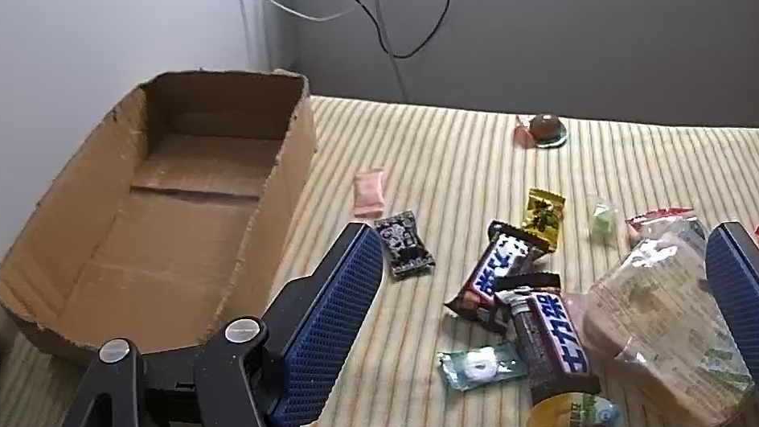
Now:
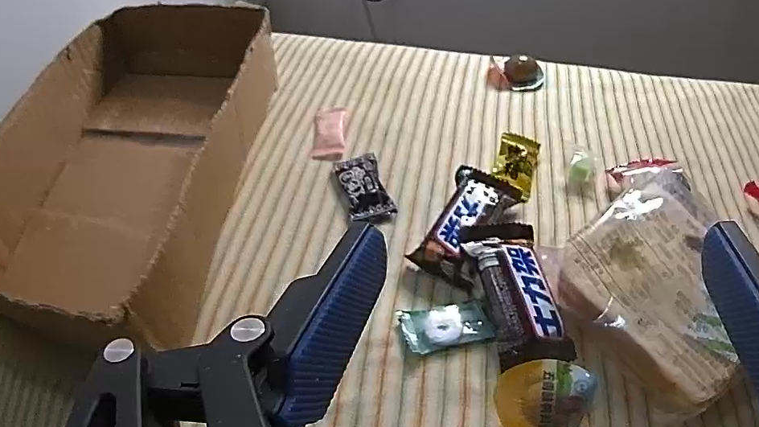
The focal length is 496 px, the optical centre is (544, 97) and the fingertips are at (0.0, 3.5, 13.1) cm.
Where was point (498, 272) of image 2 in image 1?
[529, 316]
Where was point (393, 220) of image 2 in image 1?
[432, 272]
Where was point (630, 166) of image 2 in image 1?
[649, 216]
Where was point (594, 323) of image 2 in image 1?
[615, 360]
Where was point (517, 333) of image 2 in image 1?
[547, 370]
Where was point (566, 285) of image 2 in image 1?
[590, 326]
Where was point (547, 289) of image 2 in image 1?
[573, 331]
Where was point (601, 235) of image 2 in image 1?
[621, 281]
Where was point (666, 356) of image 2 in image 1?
[680, 387]
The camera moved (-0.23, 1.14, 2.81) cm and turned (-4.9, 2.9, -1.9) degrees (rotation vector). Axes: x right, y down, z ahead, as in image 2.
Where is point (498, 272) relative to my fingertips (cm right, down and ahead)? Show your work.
In image 1: (529, 316)
Lens distortion: too large to triangulate
Depth ≈ 22.5 cm
Right of the camera ≈ -2.2 cm
Down from the camera ≈ 8.3 cm
Offset = (right, down, depth) - fingertips = (-2.2, 8.3, 22.5) - (0.0, 3.5, 13.1) = (-2.2, 4.8, 9.4) cm
Would closing now pinch that exact spot? no
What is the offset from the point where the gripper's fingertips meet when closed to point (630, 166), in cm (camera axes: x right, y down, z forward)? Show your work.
In image 1: (649, 216)
Lens distortion: too large to triangulate
Depth ≈ 31.4 cm
Right of the camera = (x - centre x) × depth / focal length = (630 - 544) × 31.4 / 496 = 5.4 cm
Down from the camera = (y - centre y) × depth / focal length = (166 - 97) × 31.4 / 496 = 4.4 cm
Offset = (right, down, depth) - fingertips = (5.4, 4.4, 31.4) - (0.0, 3.5, 13.1) = (5.4, 0.9, 18.3) cm
Would closing now pinch that exact spot? no
